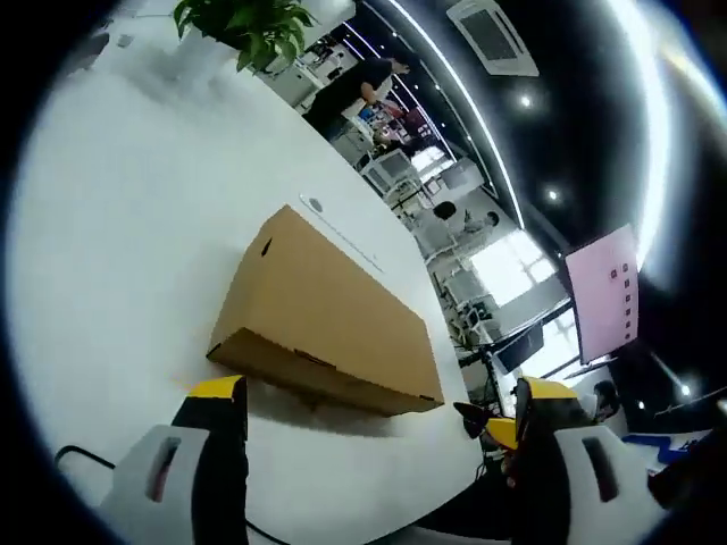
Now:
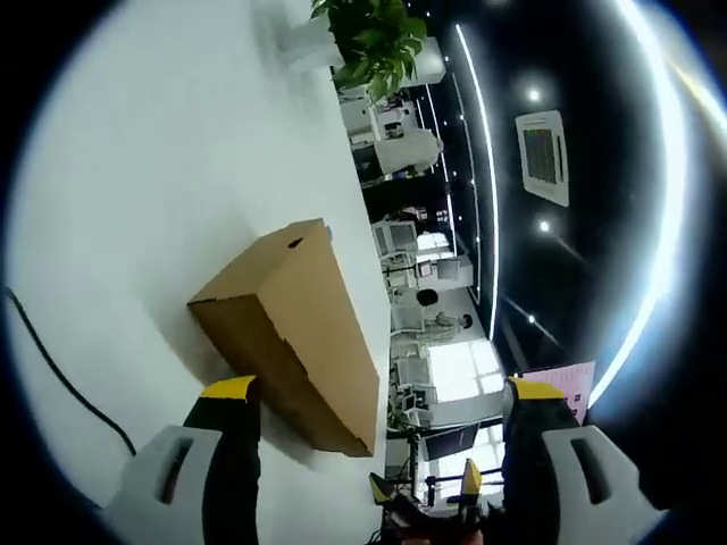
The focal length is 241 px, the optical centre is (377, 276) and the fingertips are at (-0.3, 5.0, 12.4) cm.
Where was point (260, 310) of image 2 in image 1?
[257, 337]
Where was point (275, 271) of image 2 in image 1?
[256, 291]
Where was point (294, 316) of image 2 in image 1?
[297, 320]
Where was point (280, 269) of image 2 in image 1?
[260, 286]
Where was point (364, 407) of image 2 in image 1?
[416, 364]
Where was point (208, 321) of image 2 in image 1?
[229, 362]
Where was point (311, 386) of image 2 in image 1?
[348, 375]
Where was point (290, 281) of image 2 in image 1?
[276, 289]
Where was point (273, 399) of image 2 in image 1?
[325, 396]
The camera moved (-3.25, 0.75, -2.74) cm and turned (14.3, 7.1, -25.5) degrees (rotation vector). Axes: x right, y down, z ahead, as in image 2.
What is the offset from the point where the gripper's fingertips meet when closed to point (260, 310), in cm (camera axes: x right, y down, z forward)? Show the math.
Same point in image 1: (257, 337)
Lens distortion: too large to triangulate
Depth ~ 14.4 cm
Right of the camera ~ -7.7 cm
Down from the camera ~ 2.2 cm
From the fingertips = (right, down, depth) - fingertips = (-7.7, 2.2, 14.4) - (-0.3, 5.0, 12.4) = (-7.4, -2.8, 2.0) cm
Would the fingertips close on that exact spot? no
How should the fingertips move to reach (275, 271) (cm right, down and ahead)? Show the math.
Same point in image 1: (256, 291)
Lens distortion: too large to triangulate
Depth ~ 16.2 cm
Right of the camera ~ -7.3 cm
Down from the camera ~ -0.3 cm
From the fingertips = (right, down, depth) - fingertips = (-7.3, -0.3, 16.2) - (-0.3, 5.0, 12.4) = (-7.0, -5.3, 3.8) cm
Would the fingertips close on that exact spot? no
